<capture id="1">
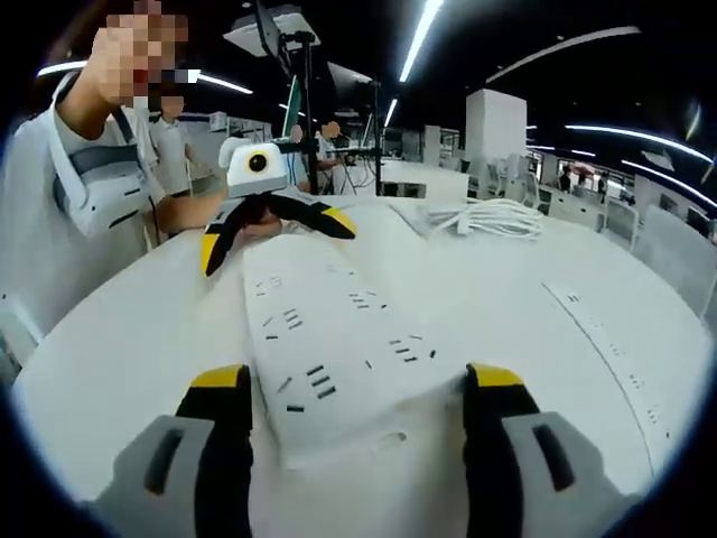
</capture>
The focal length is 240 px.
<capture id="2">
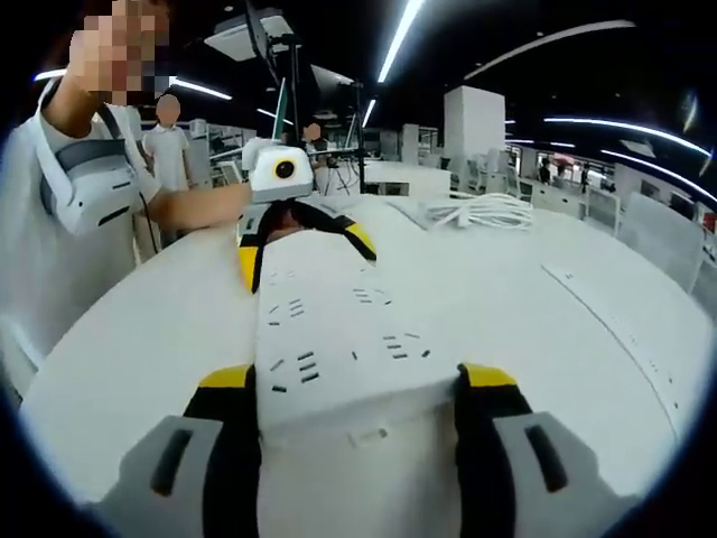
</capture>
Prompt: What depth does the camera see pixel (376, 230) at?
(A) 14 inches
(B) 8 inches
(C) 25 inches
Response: A

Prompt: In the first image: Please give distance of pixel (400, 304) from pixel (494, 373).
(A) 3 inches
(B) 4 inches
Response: B

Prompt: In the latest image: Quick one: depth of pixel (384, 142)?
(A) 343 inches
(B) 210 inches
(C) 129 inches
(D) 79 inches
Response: B

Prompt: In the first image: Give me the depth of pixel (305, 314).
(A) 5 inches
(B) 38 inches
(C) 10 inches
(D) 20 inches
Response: A

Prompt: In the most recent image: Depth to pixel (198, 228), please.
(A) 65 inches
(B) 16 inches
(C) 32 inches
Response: B

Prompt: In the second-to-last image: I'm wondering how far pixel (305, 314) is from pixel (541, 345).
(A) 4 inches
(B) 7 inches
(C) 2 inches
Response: B

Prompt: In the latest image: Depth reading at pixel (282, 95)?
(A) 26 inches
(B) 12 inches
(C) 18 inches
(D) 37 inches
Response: A

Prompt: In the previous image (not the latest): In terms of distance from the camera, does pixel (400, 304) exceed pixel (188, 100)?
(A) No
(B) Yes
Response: A

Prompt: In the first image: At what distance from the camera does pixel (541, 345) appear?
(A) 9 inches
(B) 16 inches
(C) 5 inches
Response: C

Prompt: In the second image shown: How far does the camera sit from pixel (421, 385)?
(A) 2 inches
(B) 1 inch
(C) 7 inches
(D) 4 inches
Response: D

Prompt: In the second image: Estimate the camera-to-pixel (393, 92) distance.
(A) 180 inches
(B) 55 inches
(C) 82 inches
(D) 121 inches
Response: A

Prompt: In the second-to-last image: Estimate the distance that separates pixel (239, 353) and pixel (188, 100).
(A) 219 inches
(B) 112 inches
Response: A

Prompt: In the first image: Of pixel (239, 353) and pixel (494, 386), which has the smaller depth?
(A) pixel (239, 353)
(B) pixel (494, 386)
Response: B

